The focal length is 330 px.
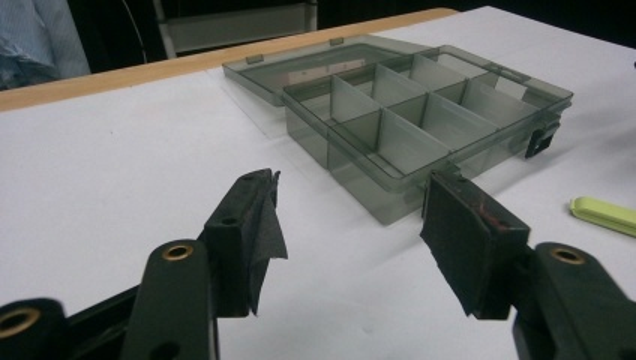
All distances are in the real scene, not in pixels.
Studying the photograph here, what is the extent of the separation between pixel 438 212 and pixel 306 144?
172mm

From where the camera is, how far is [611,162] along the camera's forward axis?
25.9 cm

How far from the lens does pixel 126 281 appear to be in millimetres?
177

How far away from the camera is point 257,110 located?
310 millimetres

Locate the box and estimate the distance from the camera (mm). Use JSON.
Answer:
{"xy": [420, 113], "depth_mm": 261}

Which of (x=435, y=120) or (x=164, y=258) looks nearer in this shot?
(x=164, y=258)

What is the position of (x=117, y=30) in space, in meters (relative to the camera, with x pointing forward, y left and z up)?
(1.391, 0.865, 0.645)

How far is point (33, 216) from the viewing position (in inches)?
8.24

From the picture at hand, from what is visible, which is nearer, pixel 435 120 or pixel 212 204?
pixel 212 204

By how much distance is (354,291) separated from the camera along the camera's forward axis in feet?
0.58

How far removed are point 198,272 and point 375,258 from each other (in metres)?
0.14

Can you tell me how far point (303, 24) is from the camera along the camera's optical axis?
5.650ft

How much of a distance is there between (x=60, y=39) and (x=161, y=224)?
928 mm

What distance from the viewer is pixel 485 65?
0.31 meters

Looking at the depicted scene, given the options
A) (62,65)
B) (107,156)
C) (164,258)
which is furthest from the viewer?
(62,65)

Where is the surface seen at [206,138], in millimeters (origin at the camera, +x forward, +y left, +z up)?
(274, 95, 35)

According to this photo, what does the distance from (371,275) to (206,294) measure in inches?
5.48

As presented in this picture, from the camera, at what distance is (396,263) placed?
0.621ft
